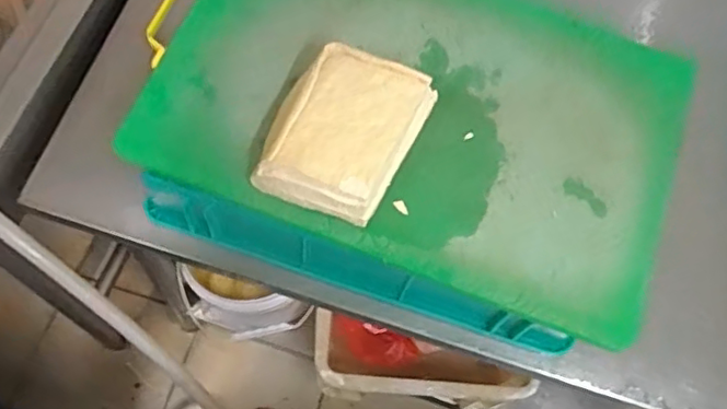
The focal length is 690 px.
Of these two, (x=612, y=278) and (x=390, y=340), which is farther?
(x=390, y=340)

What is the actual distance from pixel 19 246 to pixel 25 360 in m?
0.891

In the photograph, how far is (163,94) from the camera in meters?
0.718

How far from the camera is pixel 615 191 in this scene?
2.349 feet

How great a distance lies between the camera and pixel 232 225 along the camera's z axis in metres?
0.734

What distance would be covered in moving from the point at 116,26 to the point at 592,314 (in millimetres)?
664

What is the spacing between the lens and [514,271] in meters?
0.671

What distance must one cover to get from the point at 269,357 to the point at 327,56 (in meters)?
0.905

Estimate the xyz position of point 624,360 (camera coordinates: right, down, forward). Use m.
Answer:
(0.293, 0.175, 0.769)

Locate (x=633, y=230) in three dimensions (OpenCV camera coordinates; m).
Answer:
(0.276, 0.026, 0.701)

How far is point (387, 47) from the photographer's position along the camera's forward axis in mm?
763

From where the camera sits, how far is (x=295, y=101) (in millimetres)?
676

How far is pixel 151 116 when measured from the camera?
0.701 metres

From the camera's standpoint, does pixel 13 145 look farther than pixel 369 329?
No

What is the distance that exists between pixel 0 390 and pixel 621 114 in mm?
1391

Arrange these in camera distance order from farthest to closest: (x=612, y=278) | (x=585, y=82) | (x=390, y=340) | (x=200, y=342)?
(x=200, y=342) → (x=390, y=340) → (x=585, y=82) → (x=612, y=278)

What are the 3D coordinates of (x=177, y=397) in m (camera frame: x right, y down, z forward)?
(-0.383, 0.399, 1.414)

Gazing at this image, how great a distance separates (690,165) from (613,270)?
33.6 centimetres

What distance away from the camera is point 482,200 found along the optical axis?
2.304 ft

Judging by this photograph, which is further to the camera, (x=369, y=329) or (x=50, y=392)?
(x=50, y=392)

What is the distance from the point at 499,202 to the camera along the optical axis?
2.306ft

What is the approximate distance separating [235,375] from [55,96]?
2.631ft

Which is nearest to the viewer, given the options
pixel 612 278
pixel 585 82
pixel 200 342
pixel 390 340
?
pixel 612 278
